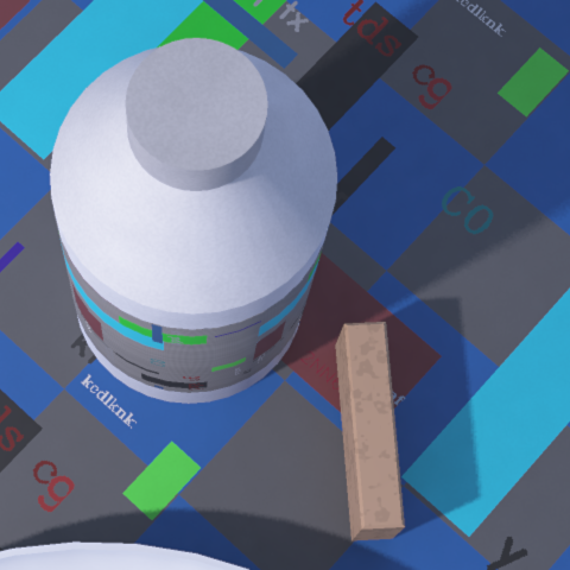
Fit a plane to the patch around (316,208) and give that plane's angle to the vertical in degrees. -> About 36 degrees
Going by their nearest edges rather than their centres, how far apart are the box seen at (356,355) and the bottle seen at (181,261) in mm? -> About 12 millimetres
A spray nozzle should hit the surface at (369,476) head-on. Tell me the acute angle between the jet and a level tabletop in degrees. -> About 90 degrees
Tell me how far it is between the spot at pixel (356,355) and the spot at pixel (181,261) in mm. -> About 99 millimetres
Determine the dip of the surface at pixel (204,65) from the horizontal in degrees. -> About 0 degrees
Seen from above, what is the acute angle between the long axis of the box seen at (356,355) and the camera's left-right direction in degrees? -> About 86 degrees
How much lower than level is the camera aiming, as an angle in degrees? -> About 73 degrees
